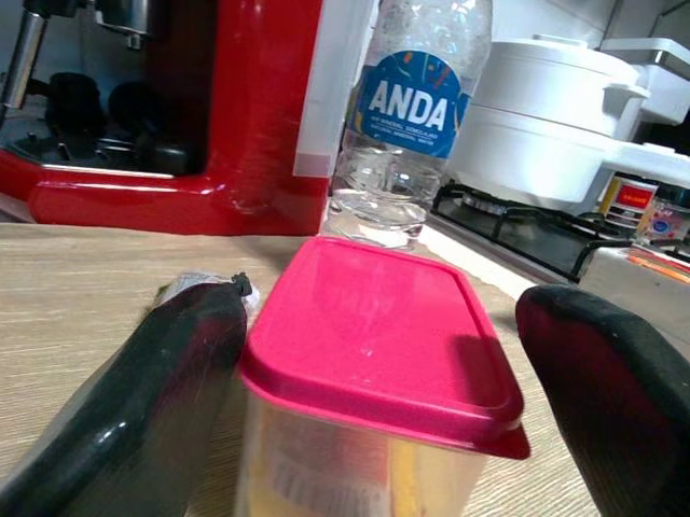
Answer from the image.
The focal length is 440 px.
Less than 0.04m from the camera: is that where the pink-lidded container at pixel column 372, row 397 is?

nope

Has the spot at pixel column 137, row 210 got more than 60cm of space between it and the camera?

nope

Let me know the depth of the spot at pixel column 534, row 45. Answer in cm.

around 42.4cm

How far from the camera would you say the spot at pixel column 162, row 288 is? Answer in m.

around 0.211m

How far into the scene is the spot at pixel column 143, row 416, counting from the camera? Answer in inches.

around 2.2in

